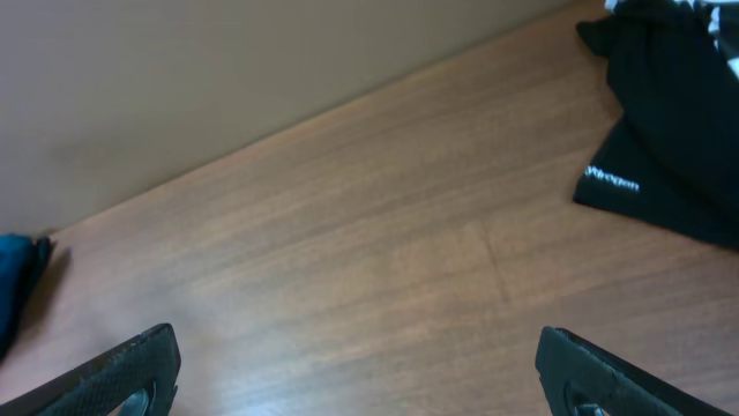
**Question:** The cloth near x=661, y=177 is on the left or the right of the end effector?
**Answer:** right

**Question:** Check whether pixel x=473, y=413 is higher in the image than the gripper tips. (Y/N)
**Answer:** N

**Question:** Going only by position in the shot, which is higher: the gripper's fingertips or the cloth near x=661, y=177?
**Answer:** the cloth near x=661, y=177

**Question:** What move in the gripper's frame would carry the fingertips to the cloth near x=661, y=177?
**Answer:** right: 25.7 cm, down: 4.0 cm and forward: 23.7 cm

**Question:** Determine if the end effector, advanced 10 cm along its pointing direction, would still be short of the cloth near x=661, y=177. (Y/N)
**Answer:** Y

